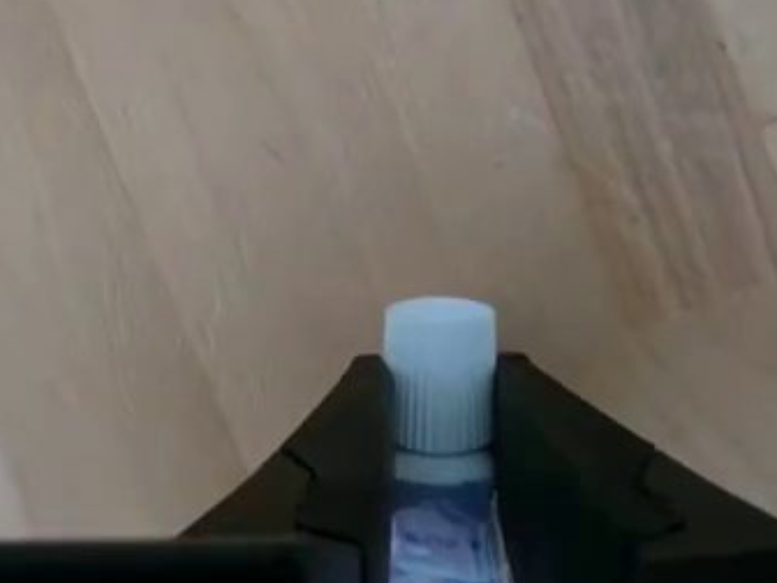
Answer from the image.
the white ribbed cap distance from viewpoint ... 94 millimeters
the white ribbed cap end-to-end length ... 21 millimeters
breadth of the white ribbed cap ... 13 millimeters
